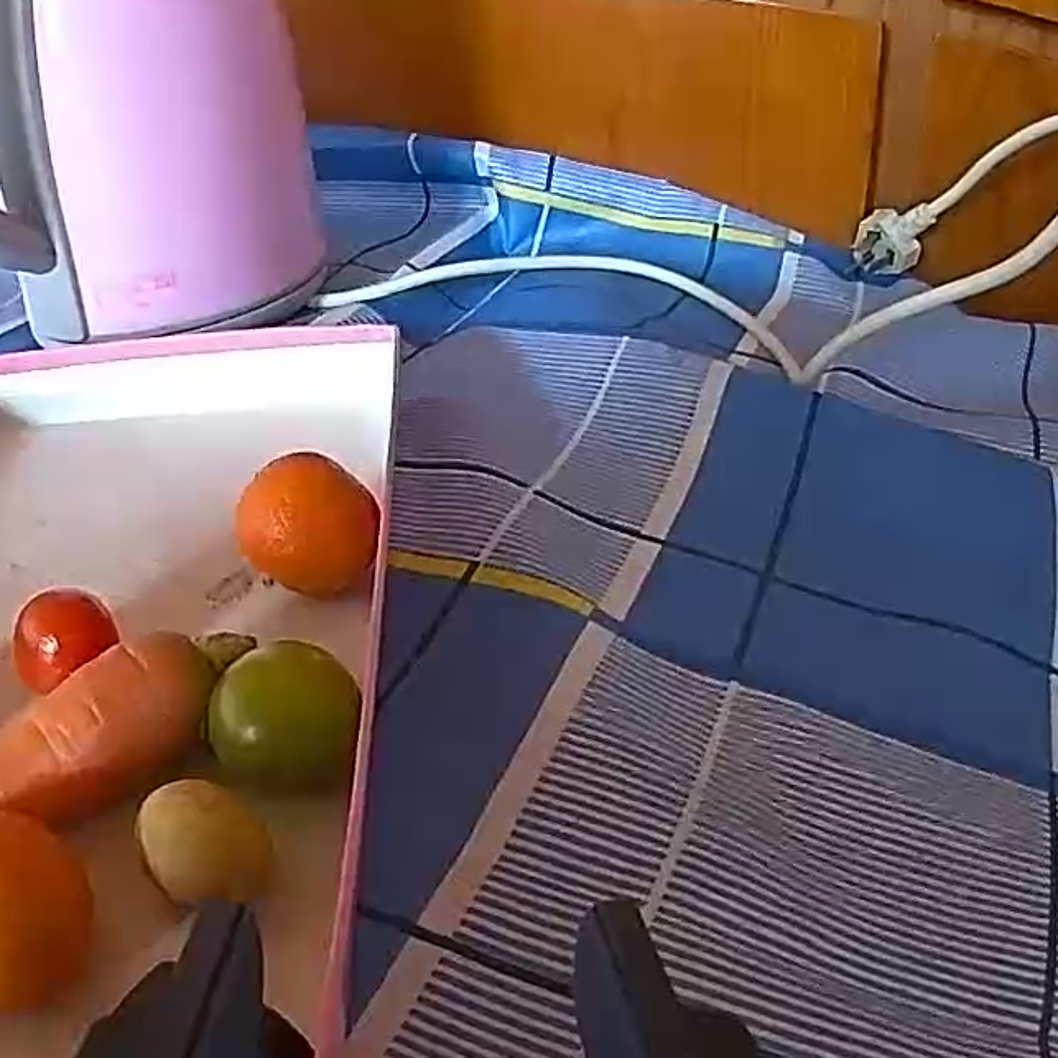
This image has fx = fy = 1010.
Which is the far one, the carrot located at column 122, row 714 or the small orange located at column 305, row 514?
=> The small orange
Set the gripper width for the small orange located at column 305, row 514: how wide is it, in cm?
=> 3.9 centimeters
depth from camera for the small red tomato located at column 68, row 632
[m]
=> 0.239 meters
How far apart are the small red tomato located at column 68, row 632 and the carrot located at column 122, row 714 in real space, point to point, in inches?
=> 1.5 inches
